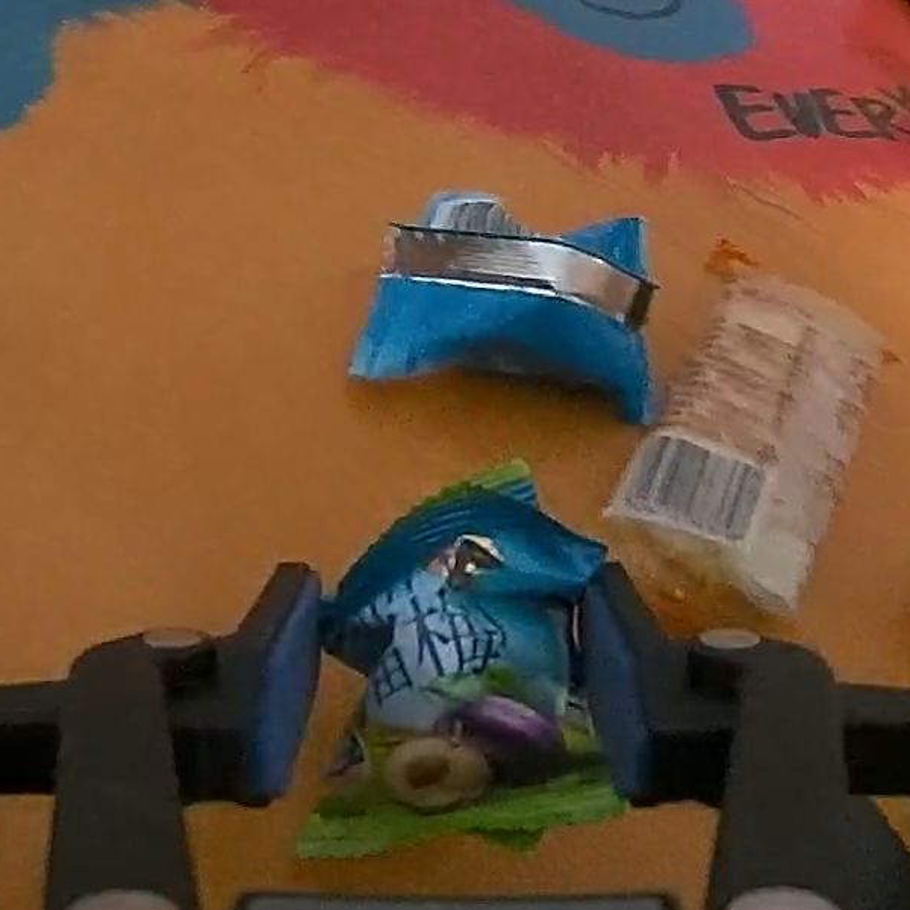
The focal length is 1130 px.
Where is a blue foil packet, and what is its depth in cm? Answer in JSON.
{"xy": [477, 289], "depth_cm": 21.9}
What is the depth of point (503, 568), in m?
0.145
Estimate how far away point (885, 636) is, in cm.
20.8
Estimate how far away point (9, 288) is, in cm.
22.3
